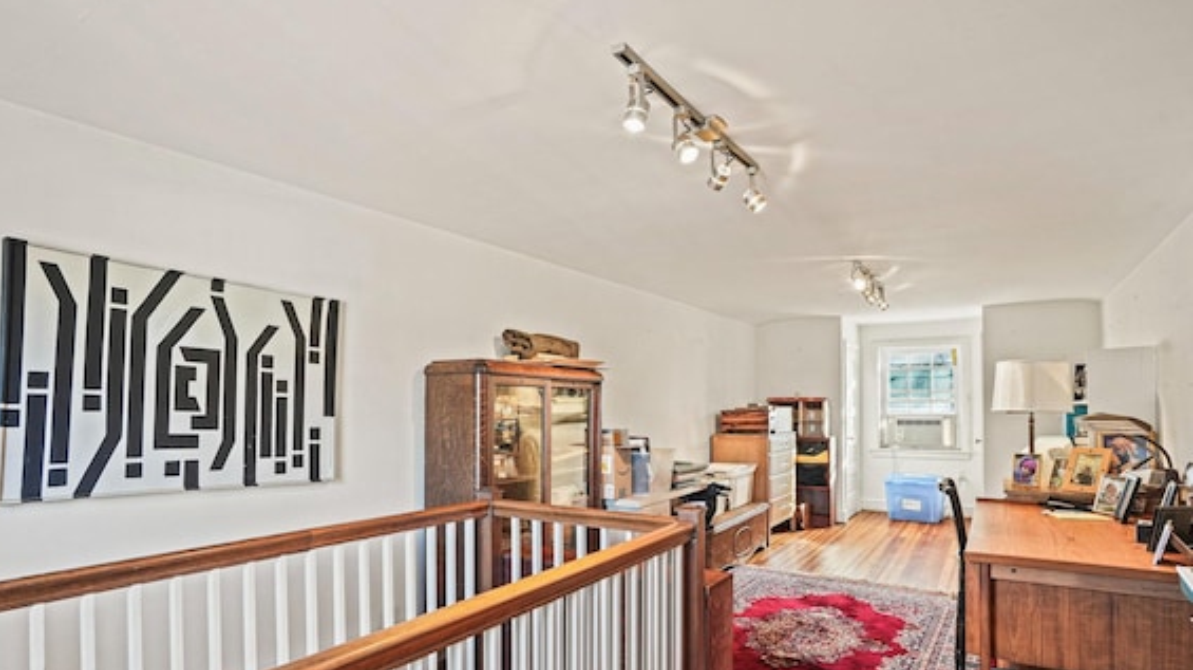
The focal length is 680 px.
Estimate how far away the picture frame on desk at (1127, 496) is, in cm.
308.8
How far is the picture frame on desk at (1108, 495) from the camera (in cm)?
334.6
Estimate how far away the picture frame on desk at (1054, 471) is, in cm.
395.7
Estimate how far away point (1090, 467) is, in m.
3.715
